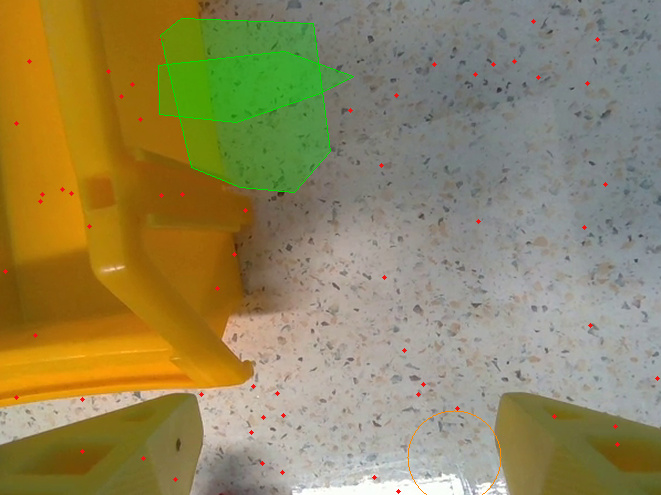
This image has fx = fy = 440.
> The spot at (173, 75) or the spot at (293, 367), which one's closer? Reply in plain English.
Closer: the spot at (173, 75)
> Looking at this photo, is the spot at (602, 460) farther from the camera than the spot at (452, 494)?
no
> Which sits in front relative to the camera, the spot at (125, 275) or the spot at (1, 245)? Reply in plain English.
Should be the spot at (125, 275).
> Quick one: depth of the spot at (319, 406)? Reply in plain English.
161 mm from the camera.
